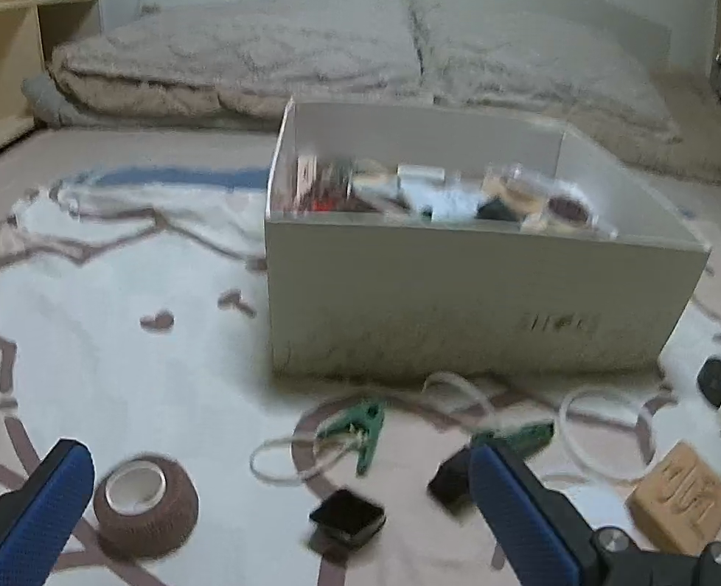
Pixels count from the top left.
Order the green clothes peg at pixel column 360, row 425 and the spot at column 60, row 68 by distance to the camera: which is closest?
the green clothes peg at pixel column 360, row 425

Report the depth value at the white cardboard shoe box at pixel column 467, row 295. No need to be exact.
25 cm

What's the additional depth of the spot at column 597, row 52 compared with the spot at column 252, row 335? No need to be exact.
58 cm

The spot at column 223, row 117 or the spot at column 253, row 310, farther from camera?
the spot at column 223, row 117

